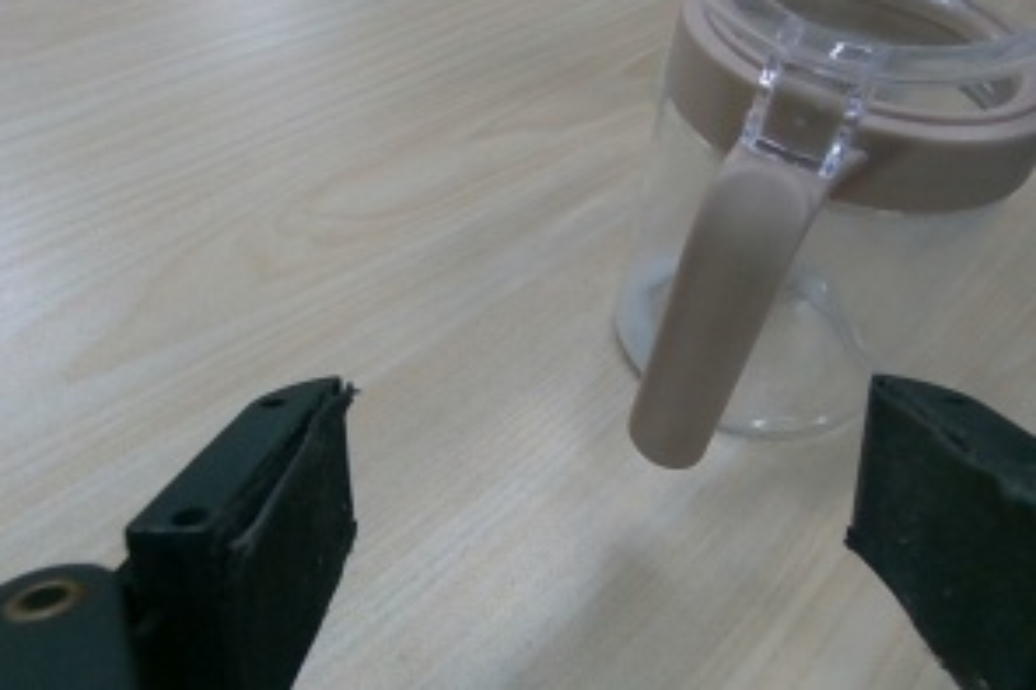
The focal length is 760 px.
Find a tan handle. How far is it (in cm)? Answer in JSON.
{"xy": [764, 197], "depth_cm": 12.2}
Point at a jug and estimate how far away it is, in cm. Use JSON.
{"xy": [869, 99], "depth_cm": 12.0}
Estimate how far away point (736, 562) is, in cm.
17.6
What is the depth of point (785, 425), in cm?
19.6
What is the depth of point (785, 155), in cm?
12.5
